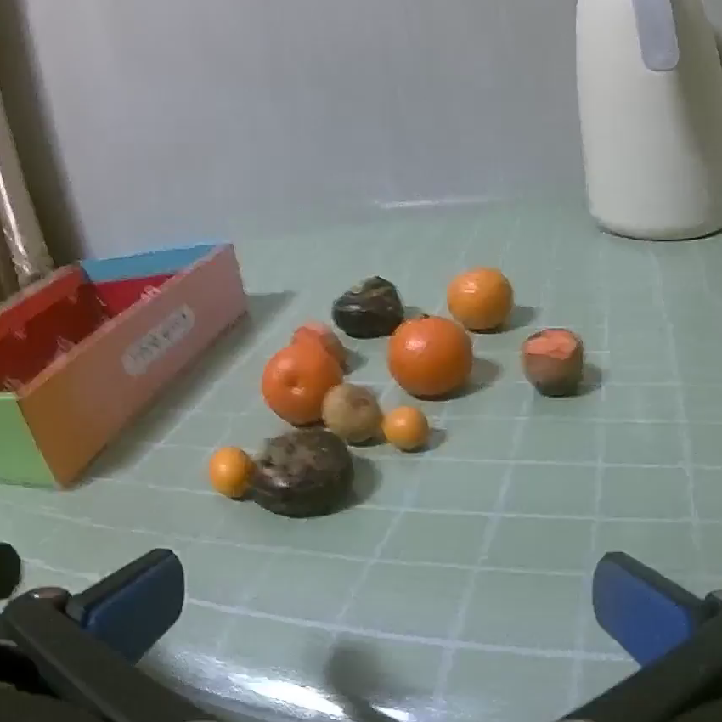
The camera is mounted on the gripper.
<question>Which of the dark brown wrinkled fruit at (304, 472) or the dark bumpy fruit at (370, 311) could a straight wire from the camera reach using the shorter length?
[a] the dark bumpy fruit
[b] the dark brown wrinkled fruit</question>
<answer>b</answer>
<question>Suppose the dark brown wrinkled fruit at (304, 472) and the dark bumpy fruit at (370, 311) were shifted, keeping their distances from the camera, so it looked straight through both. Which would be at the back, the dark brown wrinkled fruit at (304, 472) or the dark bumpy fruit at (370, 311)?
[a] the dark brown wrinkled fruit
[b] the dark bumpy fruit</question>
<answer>b</answer>
